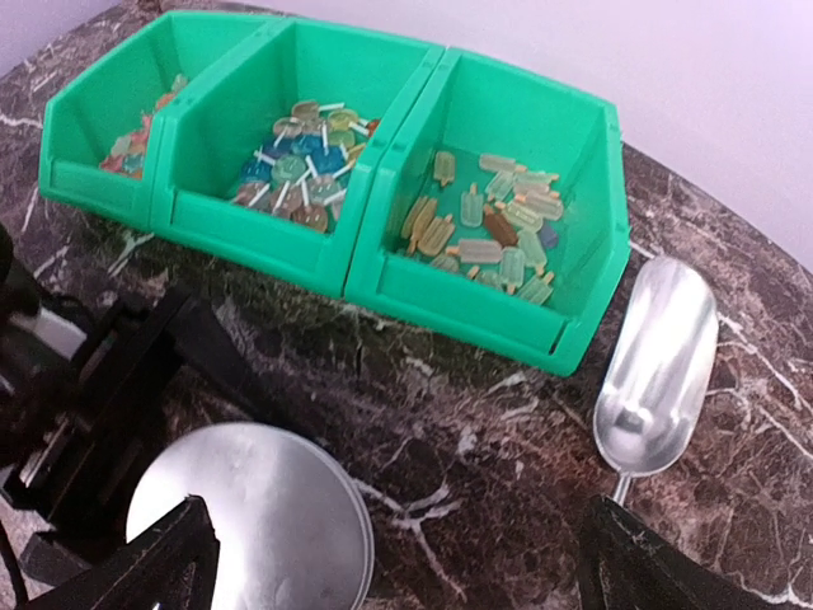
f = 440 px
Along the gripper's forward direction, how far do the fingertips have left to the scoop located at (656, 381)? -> Something like 3.7 inches.
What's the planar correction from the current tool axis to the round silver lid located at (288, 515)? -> You'd move 1.3 inches left and 0.9 inches down.
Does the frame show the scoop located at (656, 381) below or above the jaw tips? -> The scoop located at (656, 381) appears above the jaw tips in the frame.
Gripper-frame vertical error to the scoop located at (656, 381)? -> Move 1.2 inches down.
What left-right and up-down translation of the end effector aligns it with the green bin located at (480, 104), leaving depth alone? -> Move 2.3 inches right and 3.7 inches up.
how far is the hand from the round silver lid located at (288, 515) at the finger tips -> That's about 1.8 inches.
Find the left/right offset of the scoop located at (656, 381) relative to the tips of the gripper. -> 5.2 inches right, more or less.
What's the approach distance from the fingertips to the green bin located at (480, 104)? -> Still 9.7 inches.
